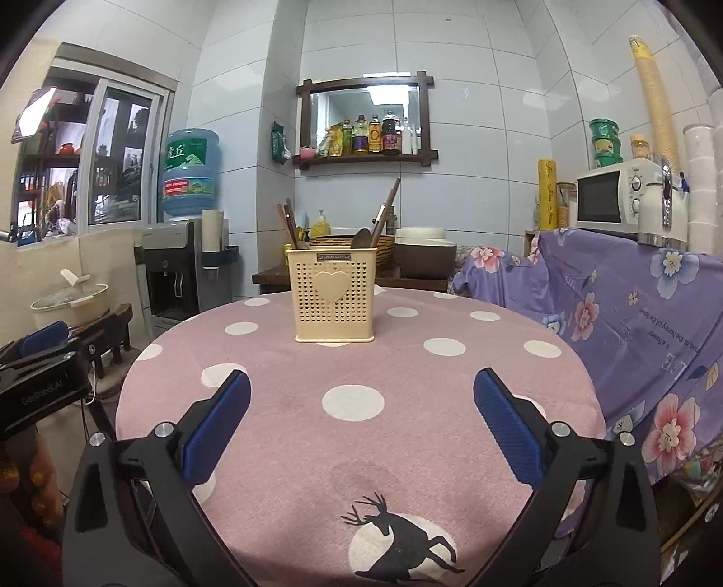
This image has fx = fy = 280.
How much distance separates the camera from point 214,186?
A. 64.8 cm
B. 106.2 cm
Answer:
B
Guess how far point 288,296 is from the lens.
A. 75.0 cm
B. 121.2 cm
C. 195.9 cm
D. 46.4 cm
Answer:
A
Please give distance of the cream perforated utensil holder at pixel 333,300 from the dark spoon at pixel 362,237.
A. 22.6 cm
B. 86.3 cm
C. 44.1 cm
D. 11.5 cm
Answer:
D
is the round pink polka-dot table at pixel 362,429 behind the dark spoon at pixel 362,237 depth-wise
A. No
B. Yes
Answer:
A
